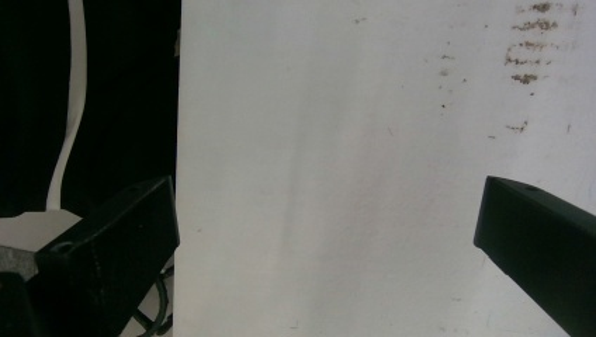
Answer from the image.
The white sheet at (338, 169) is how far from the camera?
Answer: 0.222 meters
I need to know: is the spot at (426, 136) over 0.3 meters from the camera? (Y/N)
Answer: N
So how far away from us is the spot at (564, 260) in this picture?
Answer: 0.067 meters
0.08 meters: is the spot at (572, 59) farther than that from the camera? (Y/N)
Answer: Y
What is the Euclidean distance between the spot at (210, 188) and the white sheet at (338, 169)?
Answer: 0.096 meters
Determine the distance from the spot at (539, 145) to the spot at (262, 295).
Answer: 0.231 meters
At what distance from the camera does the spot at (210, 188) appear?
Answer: 0.229 meters
